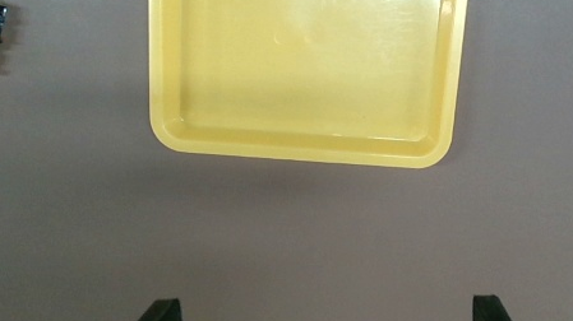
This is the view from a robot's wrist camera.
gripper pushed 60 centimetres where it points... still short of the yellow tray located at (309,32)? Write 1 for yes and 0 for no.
0
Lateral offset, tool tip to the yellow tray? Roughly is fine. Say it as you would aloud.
Four centimetres left
